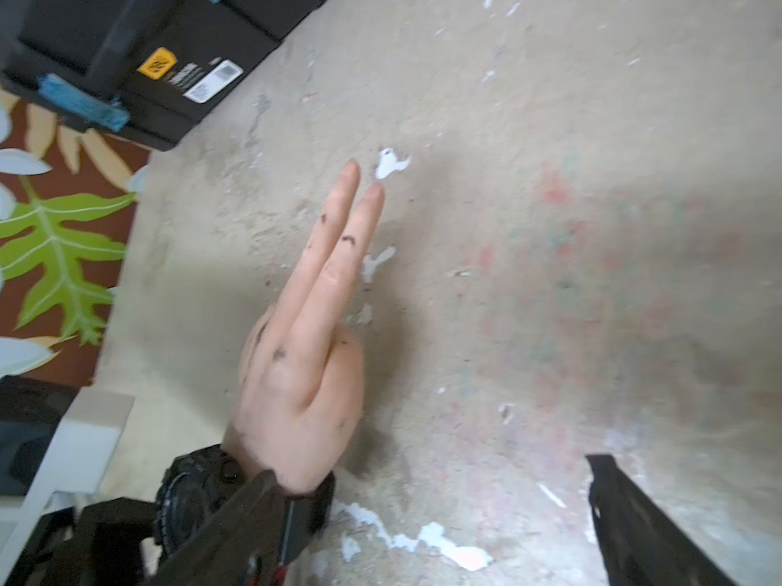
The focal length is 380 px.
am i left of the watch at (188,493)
no
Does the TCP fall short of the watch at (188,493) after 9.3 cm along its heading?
no
